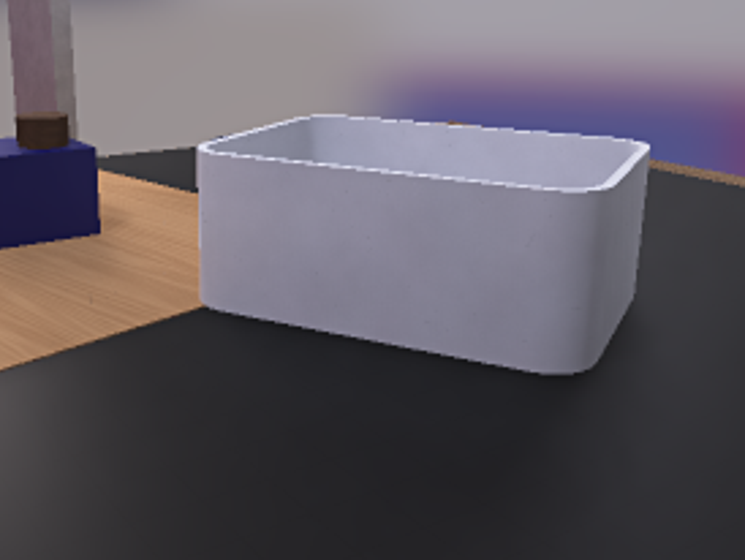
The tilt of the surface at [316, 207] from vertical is 0 deg.
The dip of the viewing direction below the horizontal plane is 18 deg.
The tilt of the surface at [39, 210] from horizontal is 90 deg.
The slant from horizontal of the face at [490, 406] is 0 deg.
